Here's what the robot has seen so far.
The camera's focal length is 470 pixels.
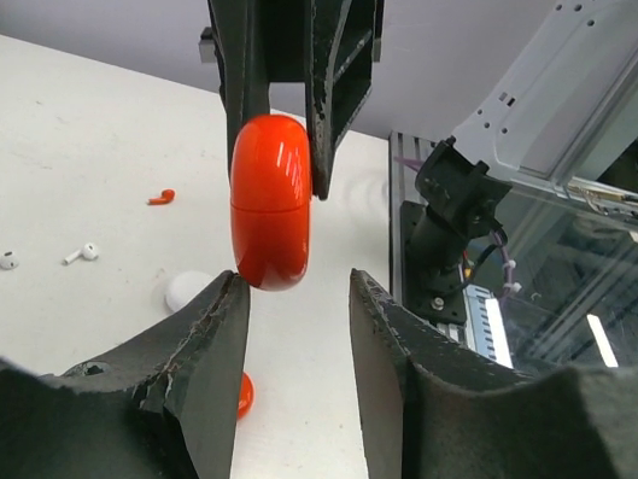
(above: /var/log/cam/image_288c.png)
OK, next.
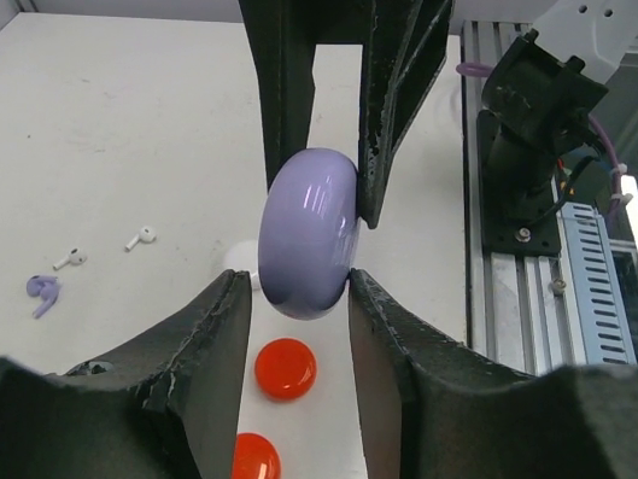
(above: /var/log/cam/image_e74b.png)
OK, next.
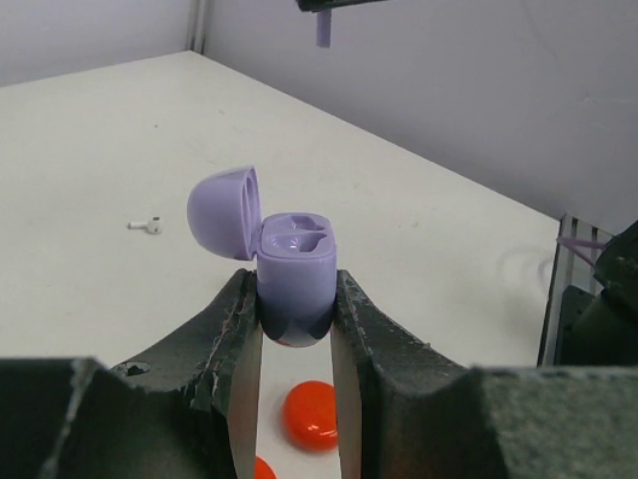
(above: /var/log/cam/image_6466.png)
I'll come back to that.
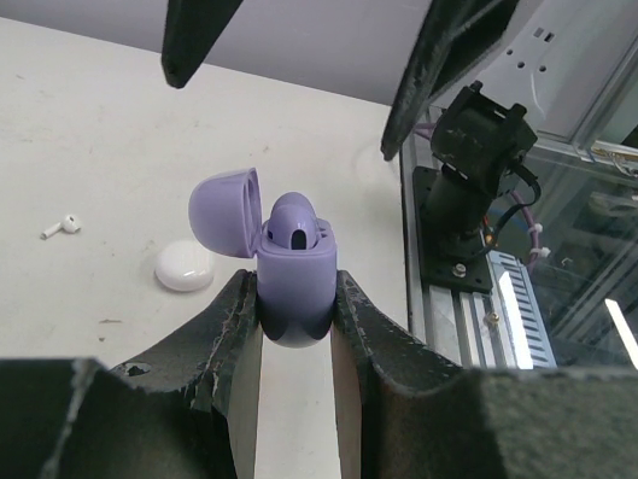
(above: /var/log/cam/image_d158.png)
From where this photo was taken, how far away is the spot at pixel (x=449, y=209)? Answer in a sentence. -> It's about 48.7 centimetres away.
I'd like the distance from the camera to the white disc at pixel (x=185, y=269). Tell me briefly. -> 38.0 centimetres.
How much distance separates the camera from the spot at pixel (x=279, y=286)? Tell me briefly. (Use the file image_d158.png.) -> About 11.4 centimetres from the camera.
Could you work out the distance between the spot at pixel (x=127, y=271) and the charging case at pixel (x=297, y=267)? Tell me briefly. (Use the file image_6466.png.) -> Around 33.0 centimetres.
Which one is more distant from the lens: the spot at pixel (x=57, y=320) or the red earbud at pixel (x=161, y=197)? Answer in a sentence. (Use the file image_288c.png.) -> The red earbud at pixel (x=161, y=197) is more distant.
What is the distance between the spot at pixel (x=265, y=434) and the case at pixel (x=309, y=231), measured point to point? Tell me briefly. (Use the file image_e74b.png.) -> Around 28.5 centimetres.
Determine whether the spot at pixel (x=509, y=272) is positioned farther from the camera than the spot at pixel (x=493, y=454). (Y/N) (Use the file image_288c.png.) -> Y
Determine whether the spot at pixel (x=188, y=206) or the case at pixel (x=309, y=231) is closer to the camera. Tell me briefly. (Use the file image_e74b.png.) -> Going with the case at pixel (x=309, y=231).
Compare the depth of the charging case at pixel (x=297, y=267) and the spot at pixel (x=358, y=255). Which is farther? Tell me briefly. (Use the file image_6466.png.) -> Looks like the spot at pixel (x=358, y=255).
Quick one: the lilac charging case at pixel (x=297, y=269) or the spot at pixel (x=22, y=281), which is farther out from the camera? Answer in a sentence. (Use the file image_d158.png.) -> The spot at pixel (x=22, y=281), it's more distant.
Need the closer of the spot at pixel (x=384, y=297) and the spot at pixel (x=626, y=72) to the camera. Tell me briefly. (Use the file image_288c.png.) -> Going with the spot at pixel (x=384, y=297).
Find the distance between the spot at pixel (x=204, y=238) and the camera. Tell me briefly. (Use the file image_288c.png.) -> 51.0 centimetres or so.
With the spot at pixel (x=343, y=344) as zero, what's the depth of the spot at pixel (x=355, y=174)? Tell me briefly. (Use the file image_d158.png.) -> 46.5 centimetres behind.
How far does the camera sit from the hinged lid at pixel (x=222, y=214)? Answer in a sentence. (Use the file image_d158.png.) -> I'd say 11.4 centimetres.
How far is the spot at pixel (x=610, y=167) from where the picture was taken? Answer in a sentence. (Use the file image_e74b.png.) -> The spot at pixel (x=610, y=167) sits about 51.0 centimetres away.
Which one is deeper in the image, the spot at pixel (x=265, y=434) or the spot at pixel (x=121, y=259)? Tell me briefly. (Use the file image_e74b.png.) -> The spot at pixel (x=121, y=259).
